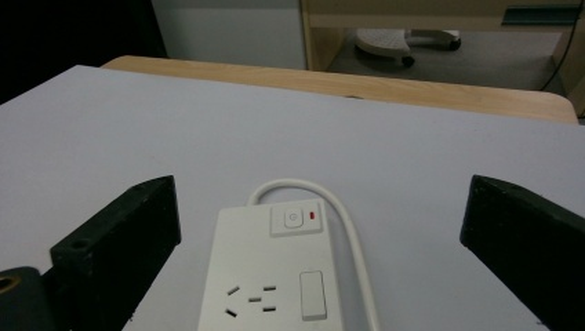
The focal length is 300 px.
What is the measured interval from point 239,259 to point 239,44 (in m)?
1.502

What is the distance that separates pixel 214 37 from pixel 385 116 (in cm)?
143.2

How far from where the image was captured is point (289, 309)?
17.6cm

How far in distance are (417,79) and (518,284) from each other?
1.686 meters

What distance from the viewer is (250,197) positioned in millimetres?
265

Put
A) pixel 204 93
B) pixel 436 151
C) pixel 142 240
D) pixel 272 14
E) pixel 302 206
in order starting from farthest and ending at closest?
pixel 272 14 → pixel 204 93 → pixel 436 151 → pixel 302 206 → pixel 142 240

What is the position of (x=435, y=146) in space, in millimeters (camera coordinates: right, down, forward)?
(142, -18, 297)

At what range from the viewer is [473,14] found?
1.156m

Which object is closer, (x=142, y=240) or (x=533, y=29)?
(x=142, y=240)

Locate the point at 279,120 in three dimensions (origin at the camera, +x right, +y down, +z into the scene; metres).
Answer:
(-0.015, -0.054, 0.364)

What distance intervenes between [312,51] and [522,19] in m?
0.842

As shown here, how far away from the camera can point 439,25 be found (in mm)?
1224

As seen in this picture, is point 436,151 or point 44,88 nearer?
point 436,151

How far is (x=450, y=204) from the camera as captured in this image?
24.6 centimetres

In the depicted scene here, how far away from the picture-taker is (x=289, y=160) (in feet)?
1.016

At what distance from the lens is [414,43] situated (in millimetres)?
1882

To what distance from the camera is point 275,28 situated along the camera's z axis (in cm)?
142.2
